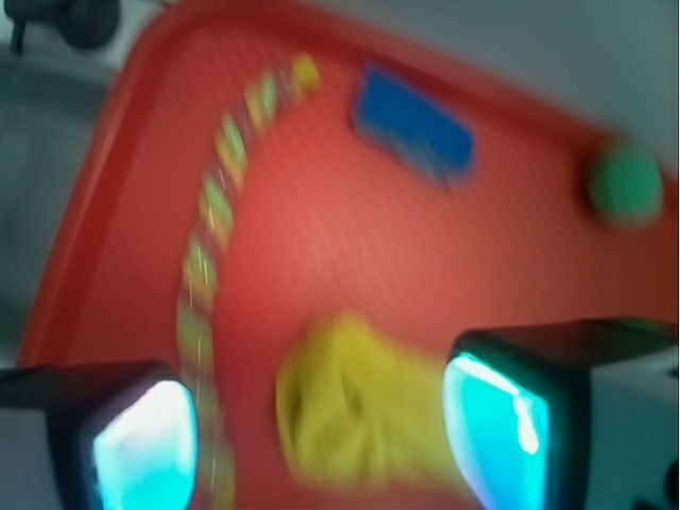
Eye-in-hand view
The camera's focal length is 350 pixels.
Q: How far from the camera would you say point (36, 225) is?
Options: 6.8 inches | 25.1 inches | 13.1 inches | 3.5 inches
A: 6.8 inches
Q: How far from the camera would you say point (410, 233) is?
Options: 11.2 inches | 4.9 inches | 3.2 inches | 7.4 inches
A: 7.4 inches
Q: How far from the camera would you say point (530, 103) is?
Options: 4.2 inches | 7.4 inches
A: 7.4 inches
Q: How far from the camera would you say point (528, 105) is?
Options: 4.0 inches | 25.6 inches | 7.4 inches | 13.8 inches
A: 7.4 inches
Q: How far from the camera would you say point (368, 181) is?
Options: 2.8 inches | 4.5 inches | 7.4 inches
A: 7.4 inches
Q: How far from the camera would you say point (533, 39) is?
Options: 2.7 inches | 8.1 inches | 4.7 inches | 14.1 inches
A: 8.1 inches
